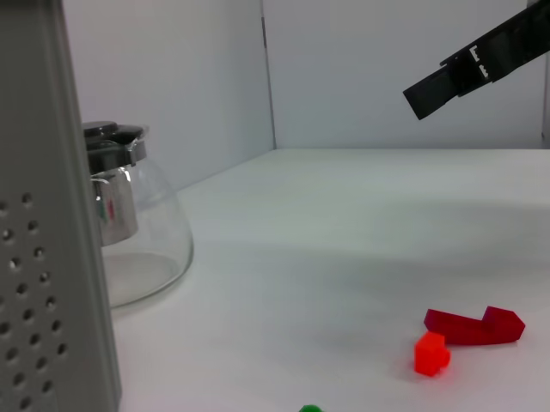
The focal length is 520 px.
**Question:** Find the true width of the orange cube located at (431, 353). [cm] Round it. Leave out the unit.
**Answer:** 2

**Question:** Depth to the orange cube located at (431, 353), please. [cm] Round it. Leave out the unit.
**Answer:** 26

